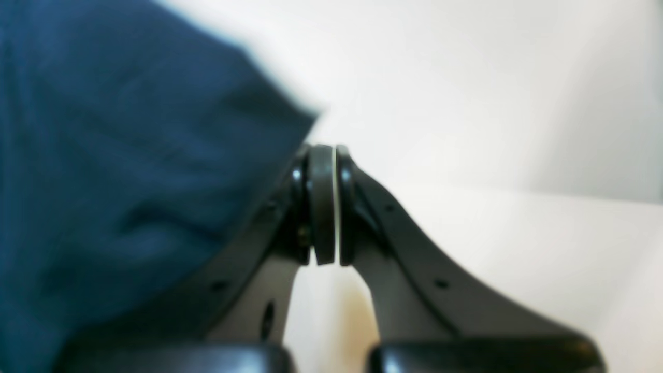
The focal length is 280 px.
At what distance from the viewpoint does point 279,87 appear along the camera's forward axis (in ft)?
0.61

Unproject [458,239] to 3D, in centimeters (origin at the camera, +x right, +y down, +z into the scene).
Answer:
(8.9, 3.7, 20.0)

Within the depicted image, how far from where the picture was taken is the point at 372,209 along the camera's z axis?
0.08 metres

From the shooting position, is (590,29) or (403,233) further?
(590,29)

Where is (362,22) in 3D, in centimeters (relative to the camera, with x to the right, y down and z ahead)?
(2.2, -12.1, 20.8)

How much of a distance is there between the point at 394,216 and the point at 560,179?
226 mm

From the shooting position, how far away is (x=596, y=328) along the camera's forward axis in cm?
21.6

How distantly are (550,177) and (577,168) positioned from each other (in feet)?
0.11

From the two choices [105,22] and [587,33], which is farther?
[587,33]

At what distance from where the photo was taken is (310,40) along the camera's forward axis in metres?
0.20

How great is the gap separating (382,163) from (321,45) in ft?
0.30

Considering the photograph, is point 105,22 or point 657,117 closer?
point 105,22

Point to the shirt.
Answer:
(114, 156)

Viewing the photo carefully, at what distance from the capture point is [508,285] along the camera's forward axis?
0.20m

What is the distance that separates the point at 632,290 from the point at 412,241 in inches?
11.36

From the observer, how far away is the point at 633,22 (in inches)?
11.37

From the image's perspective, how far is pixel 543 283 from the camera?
0.690 feet

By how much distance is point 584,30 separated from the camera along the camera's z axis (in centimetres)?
26.5
